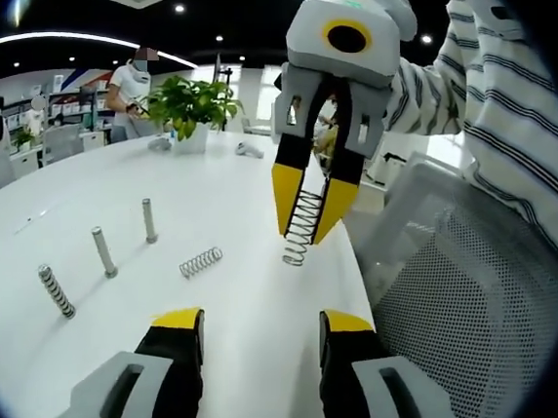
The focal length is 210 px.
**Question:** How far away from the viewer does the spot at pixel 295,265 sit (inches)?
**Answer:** 9.6 in.

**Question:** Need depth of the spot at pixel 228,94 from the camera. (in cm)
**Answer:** 69.7 cm from the camera.

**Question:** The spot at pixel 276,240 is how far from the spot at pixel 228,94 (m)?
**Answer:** It comes to 0.664 m.

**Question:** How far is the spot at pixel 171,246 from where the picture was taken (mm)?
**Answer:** 233 mm from the camera.

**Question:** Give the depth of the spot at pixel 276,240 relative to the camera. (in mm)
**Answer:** I'd say 292 mm.

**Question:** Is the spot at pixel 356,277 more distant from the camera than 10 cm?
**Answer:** Yes

